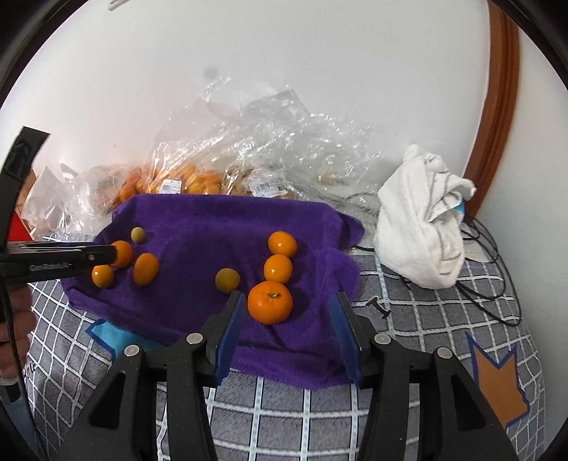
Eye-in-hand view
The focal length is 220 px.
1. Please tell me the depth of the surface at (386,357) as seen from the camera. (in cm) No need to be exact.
6 centimeters
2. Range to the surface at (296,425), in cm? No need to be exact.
14 centimeters
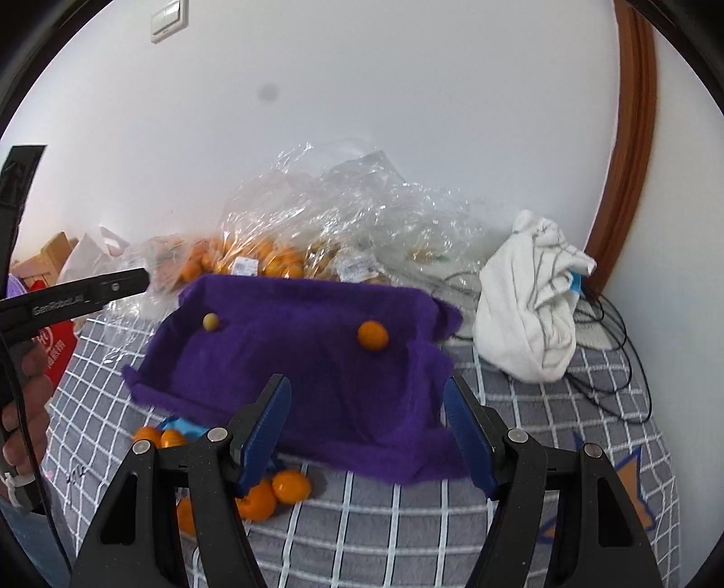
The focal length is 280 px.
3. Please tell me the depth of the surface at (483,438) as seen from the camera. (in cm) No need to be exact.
7 centimeters
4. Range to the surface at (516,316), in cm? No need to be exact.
26 centimeters
